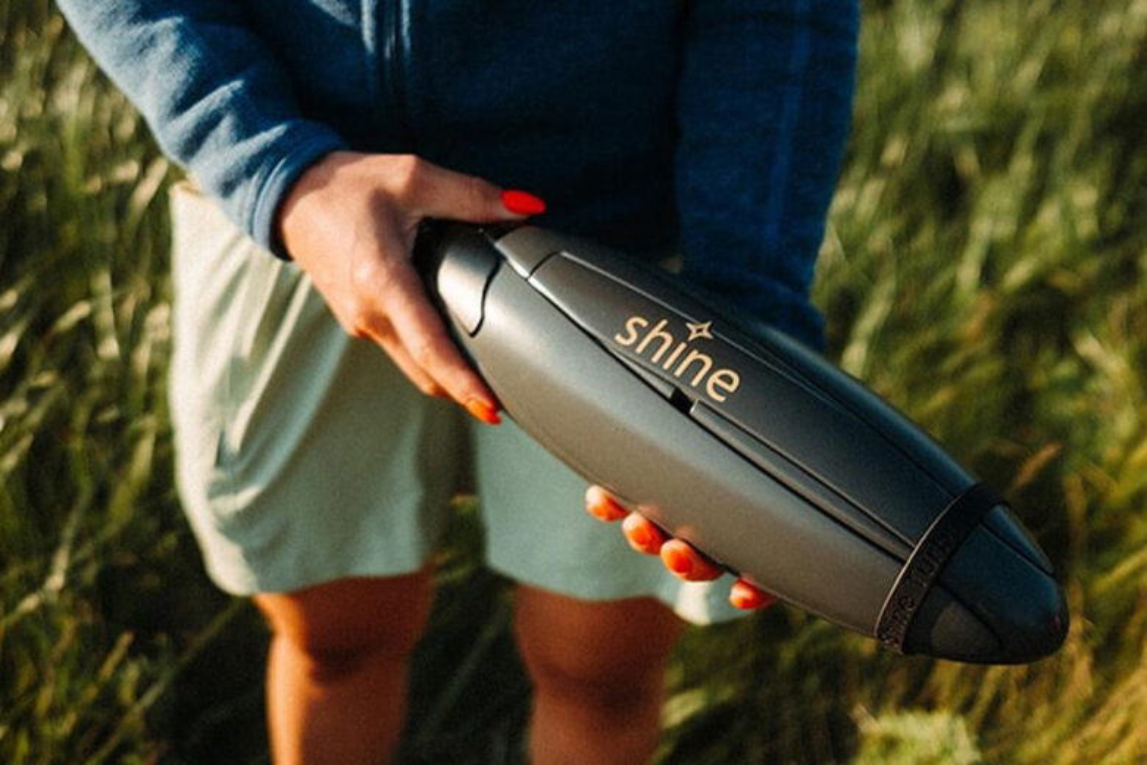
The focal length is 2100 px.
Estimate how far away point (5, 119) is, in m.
1.688
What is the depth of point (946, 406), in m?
1.640
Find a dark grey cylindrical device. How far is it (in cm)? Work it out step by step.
Location: (743, 443)
Edges: (421, 240), (1060, 642)
Span in the image = √((1060 - 421)² + (642 - 240)²) = 755 px
Real span ≈ 36.5 cm
Depth = focal length · real span / span in the image = 2100 · 36.5 / 755 = 101.5 cm
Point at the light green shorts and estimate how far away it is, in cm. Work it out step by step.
Location: (352, 446)
Edges: (175, 340), (722, 618)
Span in the image = √((722 - 175)² + (618 - 340)²) = 614 px
Real span ≈ 36.2 cm
Depth = focal length · real span / span in the image = 2100 · 36.2 / 614 = 123.8 cm
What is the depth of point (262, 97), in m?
1.092
